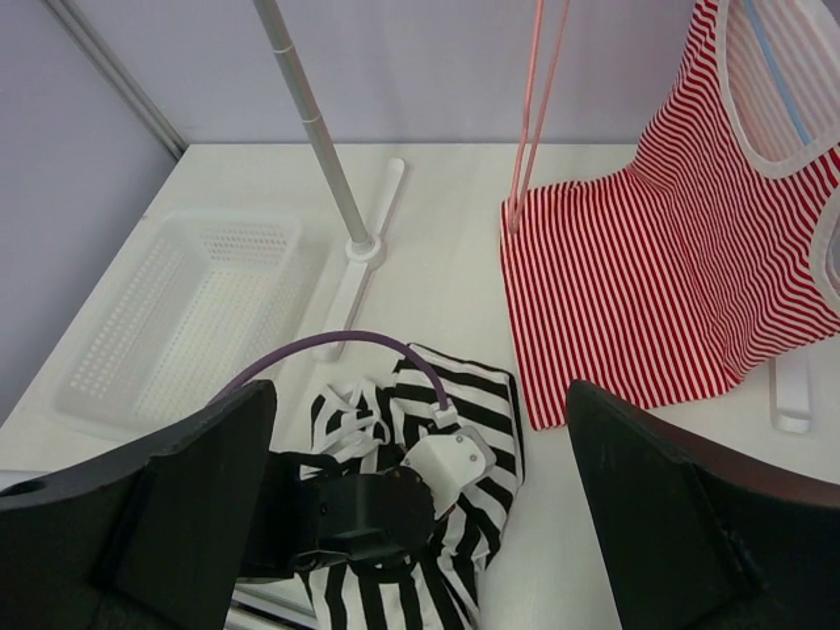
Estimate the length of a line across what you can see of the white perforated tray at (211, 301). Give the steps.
Actual size ≈ 34.8 cm
Edges: (117, 437), (273, 214)
Apparent size = √((273 - 117)² + (437 - 214)²) = 272 px
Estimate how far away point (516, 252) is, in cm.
70.9
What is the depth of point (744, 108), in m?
0.430
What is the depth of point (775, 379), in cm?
53.8
